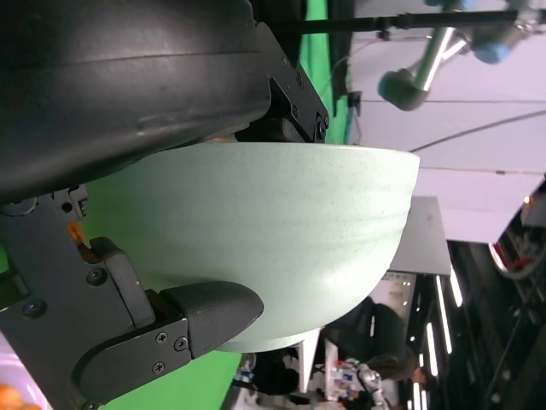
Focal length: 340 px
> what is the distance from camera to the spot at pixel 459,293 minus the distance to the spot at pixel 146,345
Roughly 4.83 m
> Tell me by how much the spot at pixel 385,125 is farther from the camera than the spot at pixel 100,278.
Roughly 1.68 m
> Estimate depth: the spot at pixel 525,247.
Roughly 3.87 m
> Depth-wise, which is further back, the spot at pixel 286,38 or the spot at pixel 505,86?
The spot at pixel 505,86
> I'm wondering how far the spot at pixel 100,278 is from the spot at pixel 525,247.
Roughly 4.82 m
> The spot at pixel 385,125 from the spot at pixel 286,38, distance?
Roughly 1.19 m
